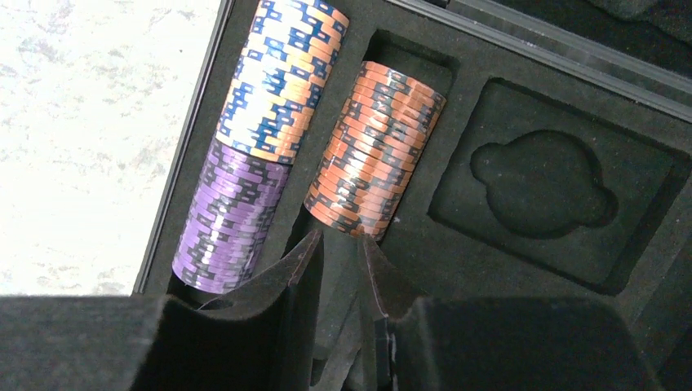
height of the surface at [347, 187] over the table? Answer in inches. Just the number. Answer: 2.7
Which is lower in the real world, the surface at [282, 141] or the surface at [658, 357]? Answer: surface at [658, 357]
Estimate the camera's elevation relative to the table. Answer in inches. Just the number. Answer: 8.3
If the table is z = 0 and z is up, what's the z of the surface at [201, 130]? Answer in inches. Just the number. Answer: 2.0
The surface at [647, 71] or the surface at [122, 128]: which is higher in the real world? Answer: surface at [647, 71]
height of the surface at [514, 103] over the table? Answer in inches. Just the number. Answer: 1.7
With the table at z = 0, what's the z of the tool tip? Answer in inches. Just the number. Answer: 2.7
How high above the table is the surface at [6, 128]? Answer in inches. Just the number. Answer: 0.0
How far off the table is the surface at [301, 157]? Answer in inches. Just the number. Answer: 2.1
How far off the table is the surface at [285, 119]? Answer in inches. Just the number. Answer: 2.5
